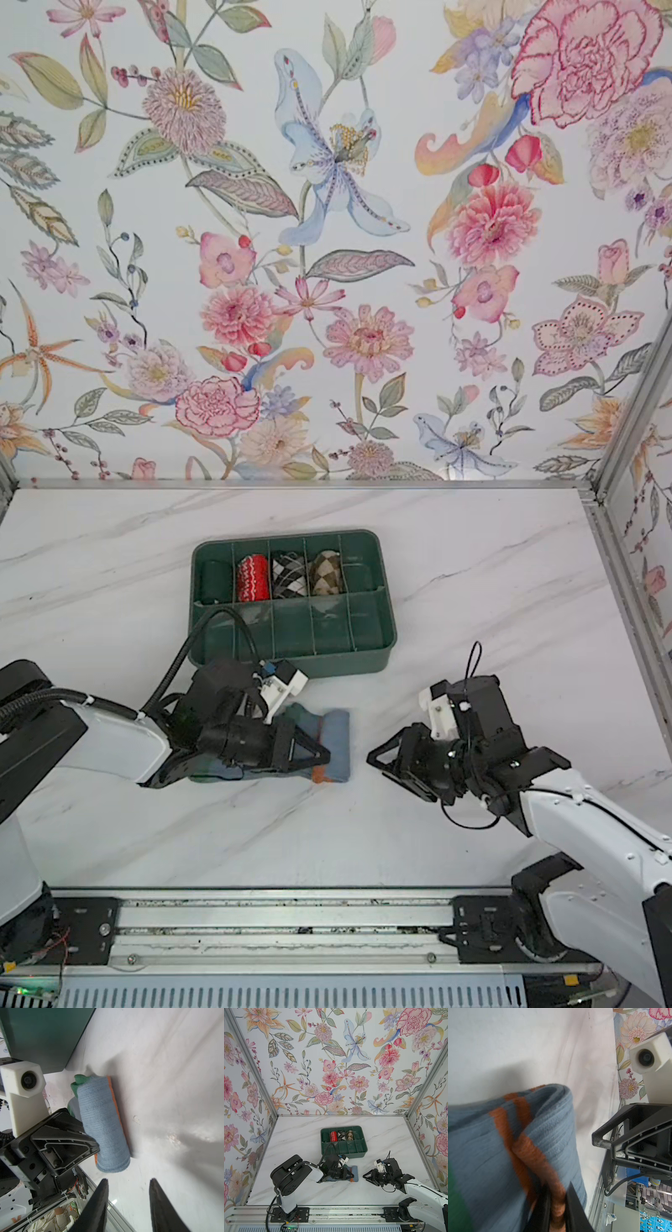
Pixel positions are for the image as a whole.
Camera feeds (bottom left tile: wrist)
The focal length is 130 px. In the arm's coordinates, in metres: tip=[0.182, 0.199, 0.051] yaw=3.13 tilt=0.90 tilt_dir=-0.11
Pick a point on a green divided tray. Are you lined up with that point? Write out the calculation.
Green divided tray: pixel (46, 1033)
Spot straight below the gripper: (159, 1160)
Offset right in the picture ≈ -0.140 m
Offset up in the picture ≈ 0.108 m
Picture right, in the arm's axes = (cos(yaw), sin(yaw)) = (cos(3.13), sin(3.13)) = (-1.000, 0.012)
Picture up, in the arm's axes = (-sin(yaw), cos(yaw)) = (-0.012, -1.000)
Move = offset right × picture right + offset up × picture up = -0.140 × (-1.000, 0.012) + 0.108 × (-0.012, -1.000) = (0.139, -0.110) m
Target = tip + move = (0.182, 0.199) + (0.139, -0.110) = (0.321, 0.089) m
Length of the move = √(0.139² + (-0.110)²) = 0.177 m
Lined up (within 0.02 m)? 0.177 ≥ 0.02, so no
